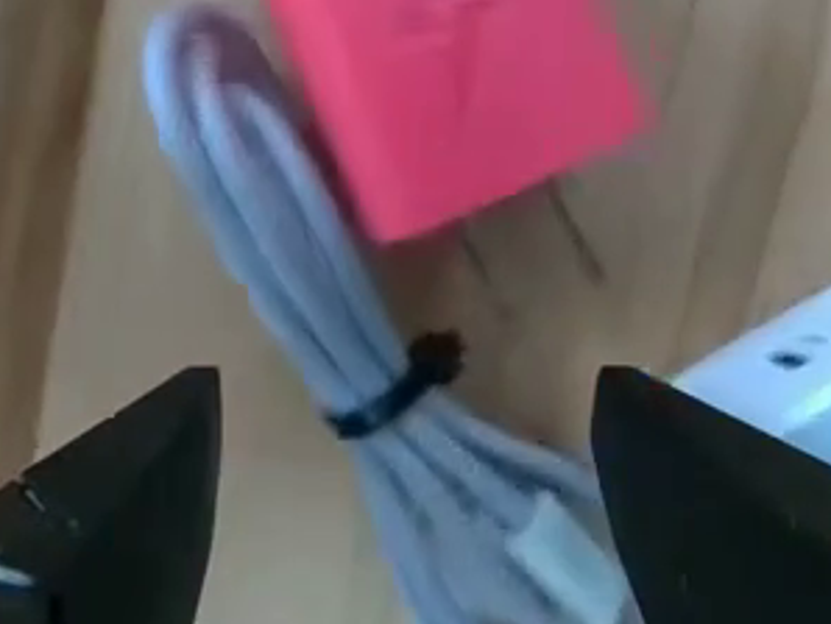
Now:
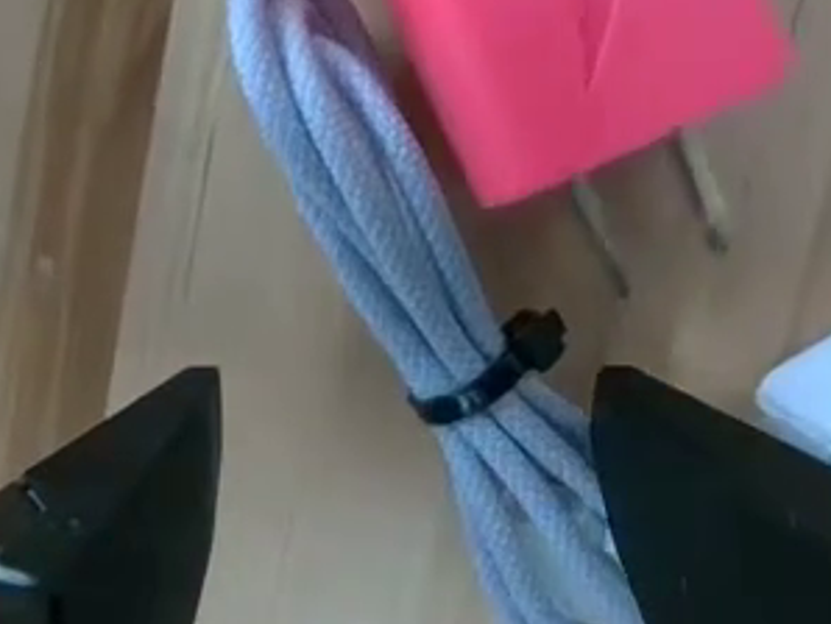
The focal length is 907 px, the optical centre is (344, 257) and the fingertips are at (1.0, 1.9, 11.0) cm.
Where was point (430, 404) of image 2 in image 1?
[339, 419]
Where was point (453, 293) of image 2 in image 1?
[359, 318]
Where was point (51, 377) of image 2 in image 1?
out of view
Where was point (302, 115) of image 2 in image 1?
[212, 157]
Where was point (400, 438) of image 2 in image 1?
[312, 450]
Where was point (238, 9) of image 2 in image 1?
[153, 61]
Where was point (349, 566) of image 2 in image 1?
[270, 571]
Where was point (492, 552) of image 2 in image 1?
[403, 556]
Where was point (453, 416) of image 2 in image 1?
[361, 430]
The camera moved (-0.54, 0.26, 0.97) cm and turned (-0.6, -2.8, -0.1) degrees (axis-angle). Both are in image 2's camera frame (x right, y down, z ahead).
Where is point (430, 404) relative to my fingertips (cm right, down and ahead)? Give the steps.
Same point in image 1: (339, 419)
Lens distortion: small
Corrected for the turn = (339, 419) rotated by (0.6, 2.8, 0.1) degrees = (383, 409)
Parallax in x = 383 − 430 = -47 px
Pixels from centre = 383 − 344 = 39 px
Depth = (focal length × move right − pixels from centre × move ahead) / parallax = (907 × (-0.54) − 39 × 0.97) / (-47) = (-489.78 − 37.83) / (-47) = -527.61 / (-47) = 11.2 cm
Right of the camera = (x − centre x) × depth / focal length = (430 − 344) × 11.2 / 907 = 1.1 cm
Down from the camera = (y − centre y) × depth / focal length = (404 − 257) × 11.2 / 907 = 1.8 cm
From the fingertips = (right, down, depth) − fingertips = (1.1, 1.8, 11.2) − (1.0, 1.9, 11.0) = (0.1, -0.1, 0.2) cm
Would the fingertips close on that exact spot? yes
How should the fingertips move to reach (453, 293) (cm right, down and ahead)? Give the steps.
Same point in image 1: (359, 318)
Lens distortion: small
Corrected for the turn = (359, 318) rotated by (0.6, 2.8, 0.1) degrees = (403, 309)
Parallax in x = 403 − 453 = -50 px
Pixels from centre = 403 − 344 = 59 px
Depth = (focal length × move right − pixels from centre × move ahead) / parallax = (907 × (-0.54) − 59 × 0.97) / (-50) = (-489.78 − 57.23) / (-50) = -547.01 / (-50) = 10.9 cm
Right of the camera = (x − centre x) × depth / focal length = (453 − 344) × 10.9 / 907 = 1.3 cm
Down from the camera = (y − centre y) × depth / focal length = (293 − 257) × 10.9 / 907 = 0.4 cm
From the fingertips = (right, down, depth) − fingertips = (1.3, 0.4, 10.9) − (1.0, 1.9, 11.0) = (0.3, -1.5, -0.1) cm
Would the fingertips close on that exact spot? maybe
